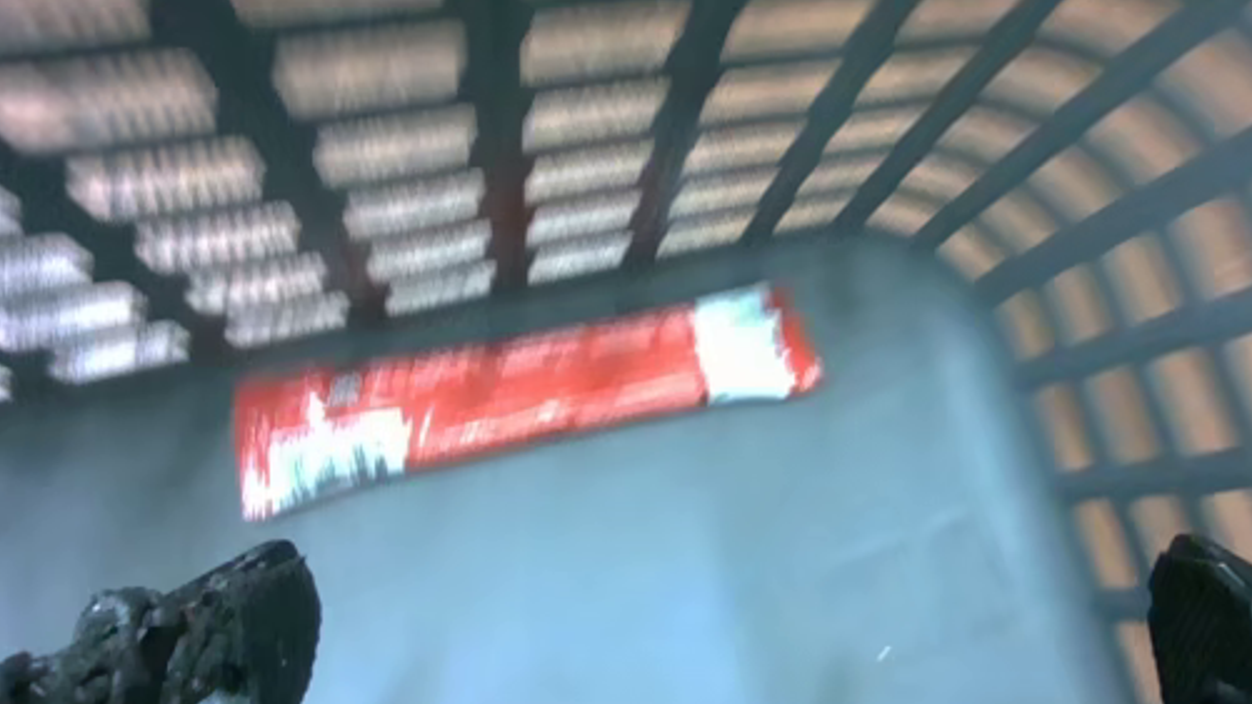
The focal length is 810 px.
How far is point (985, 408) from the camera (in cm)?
25.6
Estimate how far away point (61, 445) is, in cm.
20.1
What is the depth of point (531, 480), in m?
0.23
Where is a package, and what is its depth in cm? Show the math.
Pixel: (343, 430)
Endpoints: (238, 454), (800, 324)
Apparent size = √((800 − 238)² + (454 − 324)²) = 577 px
Physical size ≈ 15.9 cm
Depth = focal length × physical size ÷ apparent size = 810 × 15.9 ÷ 577 = 22.3 cm
